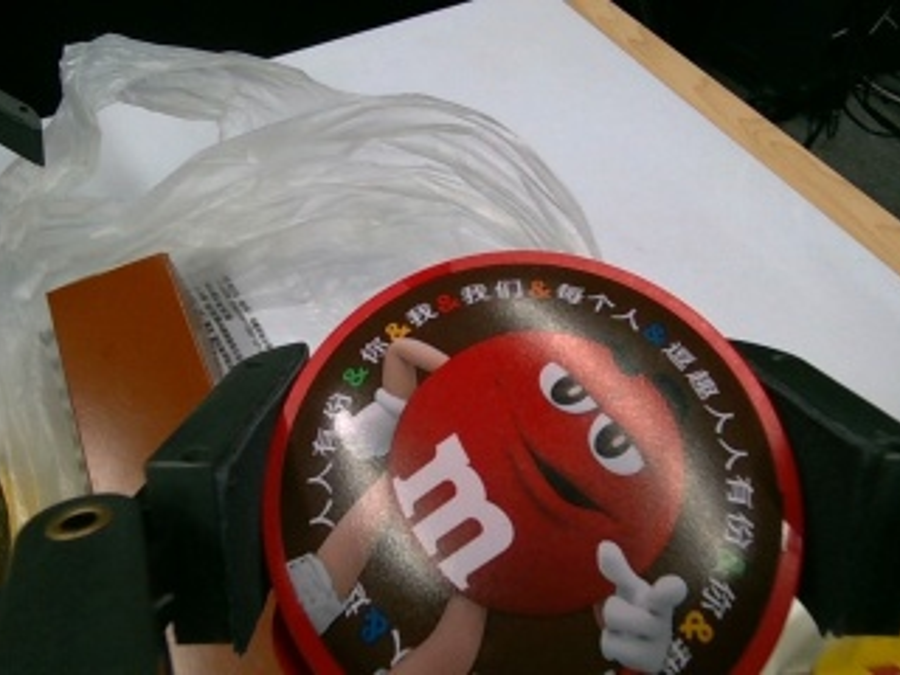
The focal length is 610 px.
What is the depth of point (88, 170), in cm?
26.2
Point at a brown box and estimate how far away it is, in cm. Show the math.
Location: (139, 372)
Edges: (69, 393), (208, 358)
Size in pixels = √((208 − 69)² + (393 − 358)²) = 143 px
Actual size ≈ 5.0 cm
Distance from the camera = focal length × actual size / size in pixels = 610 × 5.0 / 143 = 21.3 cm
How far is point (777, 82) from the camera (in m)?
1.457
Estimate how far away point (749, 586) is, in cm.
7.0
